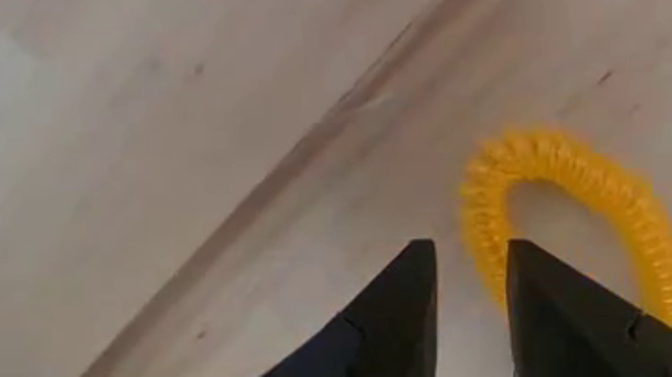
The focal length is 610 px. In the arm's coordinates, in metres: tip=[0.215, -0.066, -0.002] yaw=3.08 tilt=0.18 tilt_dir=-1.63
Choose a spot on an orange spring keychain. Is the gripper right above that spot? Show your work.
Orange spring keychain: at (583, 228)
Where the gripper would land: (470, 251)
Offset right in the picture ~ 0.023 m
Offset up in the picture ~ 0.004 m
Picture right, in the arm's axes = (cos(yaw), sin(yaw)) = (cos(3.08), sin(3.08)) = (-0.998, 0.062)
Picture up, in the arm's axes = (-sin(yaw), cos(yaw)) = (-0.062, -0.998)
Move = offset right * picture right + offset up * picture up = 0.023 * (-0.998, 0.062) + 0.004 * (-0.062, -0.998) = (-0.023, -0.003) m
Target = tip + move = (0.215, -0.066) + (-0.023, -0.003) = (0.192, -0.069) m
Distance to move = sqrt((-0.023)**2 + (-0.003)**2) = 0.023 m
Lined up (within 0.02 m)? 0.023 >= 0.02, so no
